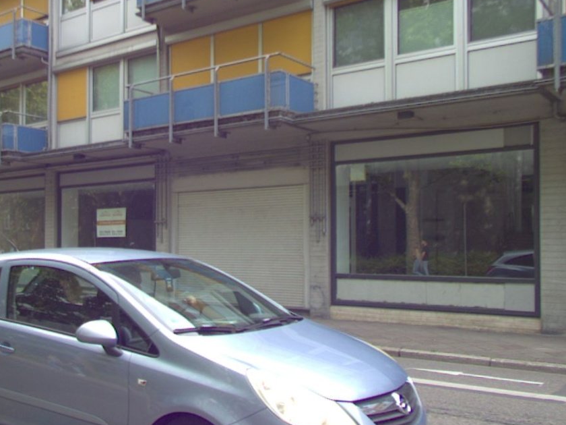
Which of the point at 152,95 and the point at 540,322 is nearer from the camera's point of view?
the point at 540,322

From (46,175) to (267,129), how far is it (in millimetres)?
7367

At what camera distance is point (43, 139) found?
17.4 m

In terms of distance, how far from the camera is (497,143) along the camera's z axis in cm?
1196

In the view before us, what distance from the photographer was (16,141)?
16578mm

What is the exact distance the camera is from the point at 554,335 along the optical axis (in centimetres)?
1113

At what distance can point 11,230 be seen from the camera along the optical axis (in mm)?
20674

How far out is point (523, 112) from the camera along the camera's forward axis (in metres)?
11.7

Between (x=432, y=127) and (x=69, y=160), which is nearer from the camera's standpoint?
(x=432, y=127)

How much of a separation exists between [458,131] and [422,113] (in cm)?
69

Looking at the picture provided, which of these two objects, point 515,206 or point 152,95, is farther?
point 515,206

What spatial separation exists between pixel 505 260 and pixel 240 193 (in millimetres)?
13380

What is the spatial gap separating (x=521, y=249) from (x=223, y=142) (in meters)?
14.5

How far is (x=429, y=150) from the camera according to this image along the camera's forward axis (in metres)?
12.6

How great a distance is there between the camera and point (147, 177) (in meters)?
15.8

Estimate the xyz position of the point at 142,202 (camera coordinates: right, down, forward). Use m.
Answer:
(-5.61, -0.40, 26.31)

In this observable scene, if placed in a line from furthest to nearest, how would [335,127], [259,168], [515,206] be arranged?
[515,206] > [259,168] > [335,127]

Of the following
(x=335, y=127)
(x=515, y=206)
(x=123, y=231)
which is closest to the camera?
(x=335, y=127)

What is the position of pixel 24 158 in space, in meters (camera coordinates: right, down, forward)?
(-6.64, -1.39, 16.51)

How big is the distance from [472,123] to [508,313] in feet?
10.2

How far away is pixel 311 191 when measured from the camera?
1346 centimetres

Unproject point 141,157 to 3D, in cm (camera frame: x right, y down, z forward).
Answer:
(-334, -128, 1563)

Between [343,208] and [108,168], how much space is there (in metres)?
6.23
